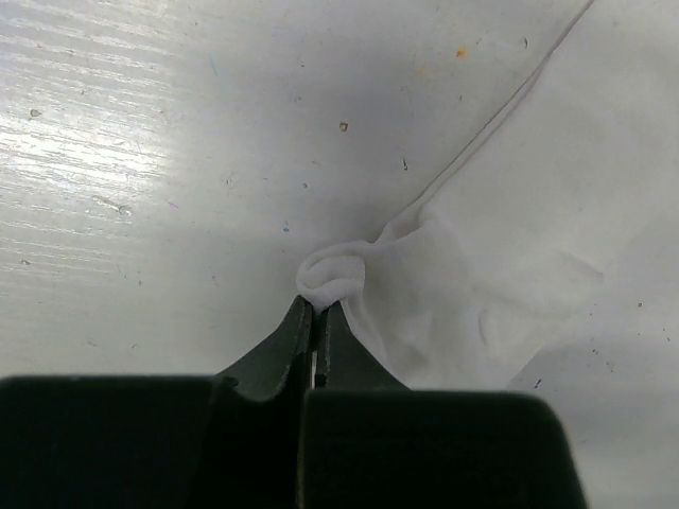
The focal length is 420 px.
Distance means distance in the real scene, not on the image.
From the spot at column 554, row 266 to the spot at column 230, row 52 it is 6.0 inches.
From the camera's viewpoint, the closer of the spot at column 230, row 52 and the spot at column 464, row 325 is the spot at column 230, row 52.
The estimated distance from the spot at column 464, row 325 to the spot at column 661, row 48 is 4.9 inches.
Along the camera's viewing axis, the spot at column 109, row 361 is 6.2 inches out.
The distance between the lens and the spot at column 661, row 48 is 5.6 inches.
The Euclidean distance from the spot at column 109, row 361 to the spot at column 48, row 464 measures 5.7 inches.
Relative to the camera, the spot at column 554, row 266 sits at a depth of 7.1 inches.
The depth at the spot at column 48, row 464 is 1.2 inches.
